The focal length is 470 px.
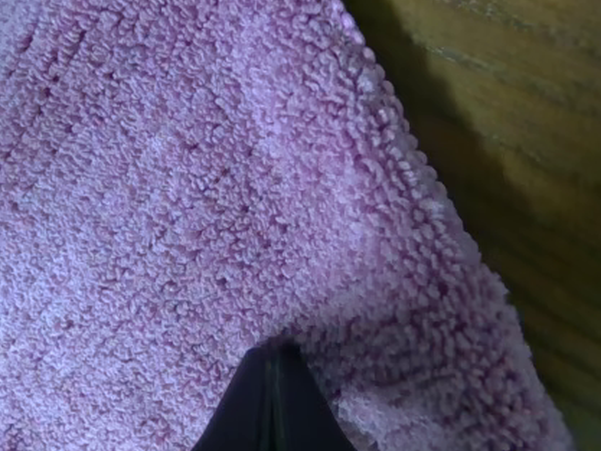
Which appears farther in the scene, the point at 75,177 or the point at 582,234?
the point at 75,177

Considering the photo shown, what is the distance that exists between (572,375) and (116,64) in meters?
0.092

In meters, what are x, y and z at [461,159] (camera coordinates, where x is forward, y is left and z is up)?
(0.072, -0.024, 0.010)

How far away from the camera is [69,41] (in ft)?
0.266

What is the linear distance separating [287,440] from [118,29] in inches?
2.76

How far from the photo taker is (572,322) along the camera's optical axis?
75 millimetres

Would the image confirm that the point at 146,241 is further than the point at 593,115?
Yes

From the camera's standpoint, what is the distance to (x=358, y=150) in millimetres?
71

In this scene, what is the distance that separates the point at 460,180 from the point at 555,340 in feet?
0.097

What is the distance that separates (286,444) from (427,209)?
0.039 m

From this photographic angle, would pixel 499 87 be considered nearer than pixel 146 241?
Yes

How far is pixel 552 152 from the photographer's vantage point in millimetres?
68

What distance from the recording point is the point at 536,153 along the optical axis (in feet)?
0.225

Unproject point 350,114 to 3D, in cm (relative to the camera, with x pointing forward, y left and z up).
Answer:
(6.9, -0.7, 1.6)

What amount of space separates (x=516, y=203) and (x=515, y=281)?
0.013m

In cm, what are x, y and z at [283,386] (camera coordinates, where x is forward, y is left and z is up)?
(7.5, 0.3, -2.6)

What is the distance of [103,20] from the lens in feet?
0.254

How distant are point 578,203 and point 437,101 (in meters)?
0.025

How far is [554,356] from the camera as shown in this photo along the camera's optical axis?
77 mm

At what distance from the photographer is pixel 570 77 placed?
6.5cm

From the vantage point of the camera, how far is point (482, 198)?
0.239ft
